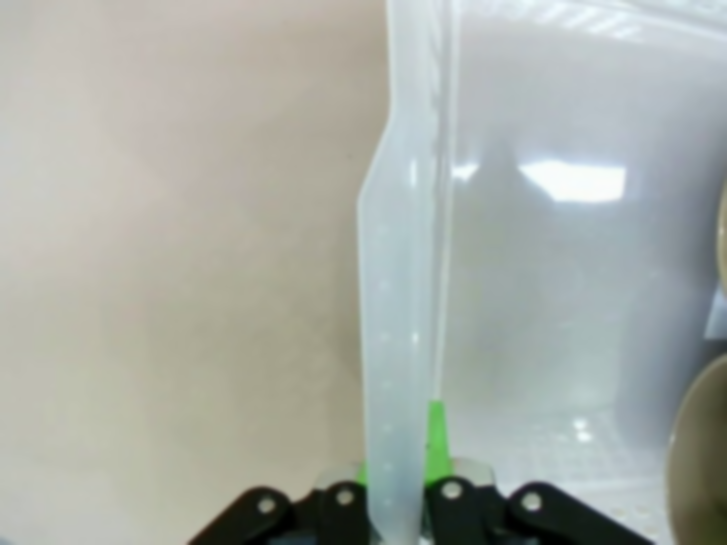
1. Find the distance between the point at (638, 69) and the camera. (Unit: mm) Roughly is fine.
148 mm
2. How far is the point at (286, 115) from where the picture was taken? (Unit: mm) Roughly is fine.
174 mm
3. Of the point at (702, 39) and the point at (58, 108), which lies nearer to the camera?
the point at (702, 39)
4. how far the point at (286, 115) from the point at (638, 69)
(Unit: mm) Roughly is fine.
125 mm
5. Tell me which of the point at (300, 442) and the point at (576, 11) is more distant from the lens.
the point at (300, 442)
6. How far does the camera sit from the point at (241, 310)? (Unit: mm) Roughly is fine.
203 mm
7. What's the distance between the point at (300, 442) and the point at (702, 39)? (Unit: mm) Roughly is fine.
235 mm
